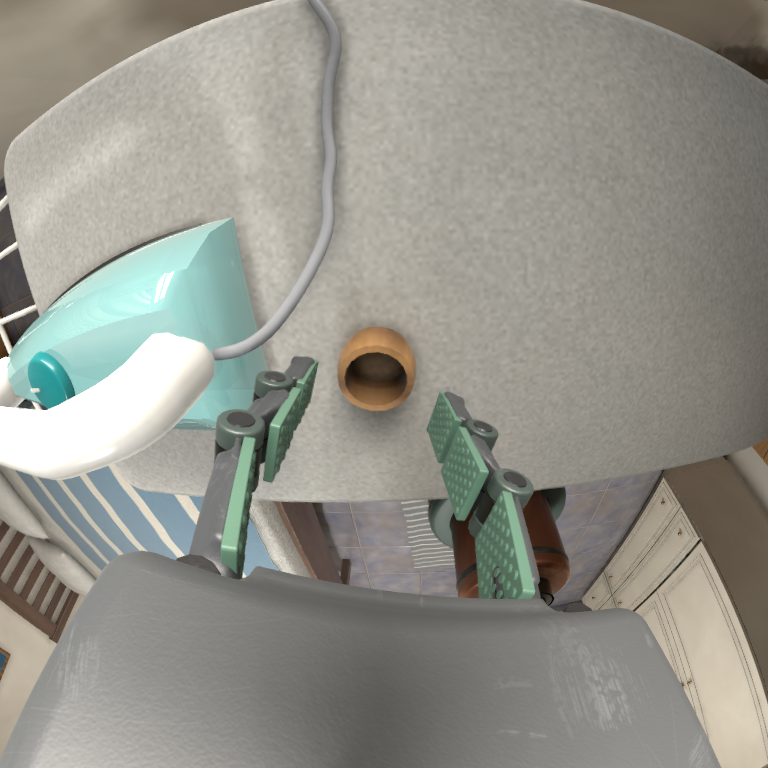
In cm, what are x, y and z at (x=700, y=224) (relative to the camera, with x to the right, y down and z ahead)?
(21.4, -10.8, 16.0)

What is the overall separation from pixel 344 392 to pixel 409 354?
44 mm

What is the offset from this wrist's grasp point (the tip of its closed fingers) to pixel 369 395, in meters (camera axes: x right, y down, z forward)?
(-0.005, -0.007, 0.053)

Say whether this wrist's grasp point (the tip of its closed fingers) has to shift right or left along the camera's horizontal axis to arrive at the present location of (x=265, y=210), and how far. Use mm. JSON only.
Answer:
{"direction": "left", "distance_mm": 62}

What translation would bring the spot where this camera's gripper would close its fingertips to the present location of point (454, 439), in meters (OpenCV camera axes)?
(0.035, 0.010, -0.018)

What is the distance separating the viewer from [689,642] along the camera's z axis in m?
0.963

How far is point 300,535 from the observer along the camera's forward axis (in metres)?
1.167

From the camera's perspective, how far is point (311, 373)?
0.165m

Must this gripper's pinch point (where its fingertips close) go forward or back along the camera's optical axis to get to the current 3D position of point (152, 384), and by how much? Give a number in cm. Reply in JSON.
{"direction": "back", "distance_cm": 5.4}

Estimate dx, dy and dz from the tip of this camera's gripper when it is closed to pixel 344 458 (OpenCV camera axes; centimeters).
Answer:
(-2.6, 4.4, 10.6)

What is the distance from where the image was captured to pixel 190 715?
21mm

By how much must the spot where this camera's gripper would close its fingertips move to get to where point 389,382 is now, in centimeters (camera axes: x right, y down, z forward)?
(0.8, -1.5, 6.3)

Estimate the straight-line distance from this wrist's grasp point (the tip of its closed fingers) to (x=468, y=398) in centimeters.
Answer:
9.5

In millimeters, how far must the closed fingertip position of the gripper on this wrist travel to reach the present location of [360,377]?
67

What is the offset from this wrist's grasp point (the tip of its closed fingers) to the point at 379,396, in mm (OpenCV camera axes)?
(2, -6, 53)

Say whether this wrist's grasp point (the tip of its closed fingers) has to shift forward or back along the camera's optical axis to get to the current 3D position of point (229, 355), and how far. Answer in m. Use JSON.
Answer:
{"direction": "back", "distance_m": 0.019}

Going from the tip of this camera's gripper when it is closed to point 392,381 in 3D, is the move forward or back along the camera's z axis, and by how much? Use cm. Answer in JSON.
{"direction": "forward", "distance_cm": 6.3}

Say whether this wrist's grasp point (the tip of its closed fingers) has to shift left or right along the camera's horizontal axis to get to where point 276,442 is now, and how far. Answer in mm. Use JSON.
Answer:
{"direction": "left", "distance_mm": 31}

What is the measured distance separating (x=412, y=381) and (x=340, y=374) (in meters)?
0.041

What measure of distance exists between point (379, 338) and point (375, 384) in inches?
1.74
